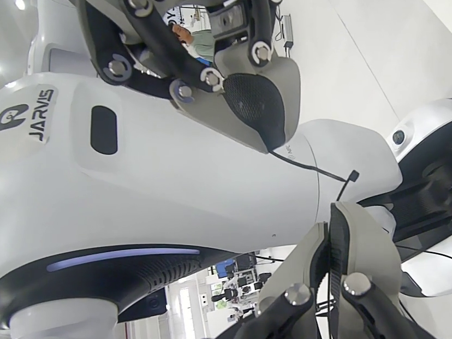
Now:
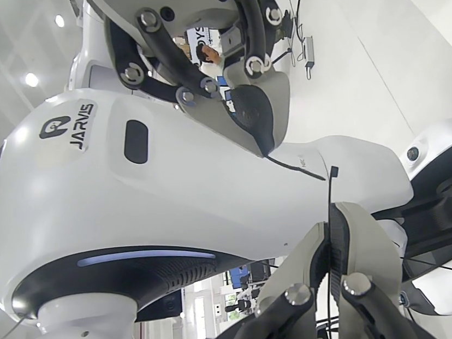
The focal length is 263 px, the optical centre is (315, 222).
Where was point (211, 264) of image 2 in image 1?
[195, 260]
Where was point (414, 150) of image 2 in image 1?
[400, 133]
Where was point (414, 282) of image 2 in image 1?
[402, 266]
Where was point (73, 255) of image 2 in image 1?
[42, 259]
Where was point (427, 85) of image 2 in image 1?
[411, 66]
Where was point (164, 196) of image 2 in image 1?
[139, 190]
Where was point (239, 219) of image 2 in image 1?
[223, 212]
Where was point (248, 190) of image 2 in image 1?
[232, 180]
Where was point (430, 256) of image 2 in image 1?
[417, 240]
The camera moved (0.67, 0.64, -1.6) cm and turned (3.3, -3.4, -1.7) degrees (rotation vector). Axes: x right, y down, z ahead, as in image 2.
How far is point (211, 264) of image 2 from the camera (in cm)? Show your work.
In image 1: (195, 260)
Lens distortion: small
Without the rotation = (195, 260) rotated by (-3.3, 3.4, 1.7) degrees = (211, 271)
Shift in y = 271 - 264 = 7 px, too small to triangulate
Estimated depth ~ 36.0 cm
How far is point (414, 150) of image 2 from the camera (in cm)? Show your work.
In image 1: (400, 133)
Lens distortion: small
Without the rotation = (400, 133) rotated by (-3.3, 3.4, 1.7) degrees = (418, 151)
Shift in x = 418 - 414 = 4 px, too small to triangulate
Estimated depth ~ 91.6 cm
